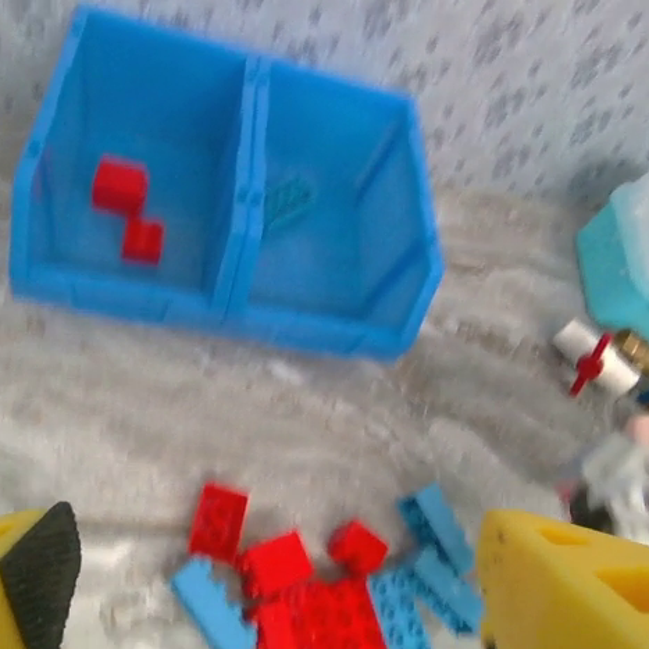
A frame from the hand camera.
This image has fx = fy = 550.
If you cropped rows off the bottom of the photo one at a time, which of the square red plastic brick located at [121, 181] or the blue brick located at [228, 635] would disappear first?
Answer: the blue brick
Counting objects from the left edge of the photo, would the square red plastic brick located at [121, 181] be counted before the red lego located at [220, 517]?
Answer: yes
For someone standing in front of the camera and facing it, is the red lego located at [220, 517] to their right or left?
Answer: right
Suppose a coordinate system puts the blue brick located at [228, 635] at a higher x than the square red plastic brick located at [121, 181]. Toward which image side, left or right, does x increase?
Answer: right
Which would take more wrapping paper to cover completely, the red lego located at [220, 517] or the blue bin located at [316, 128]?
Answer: the blue bin
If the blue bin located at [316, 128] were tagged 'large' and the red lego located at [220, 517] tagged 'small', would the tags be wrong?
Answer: no
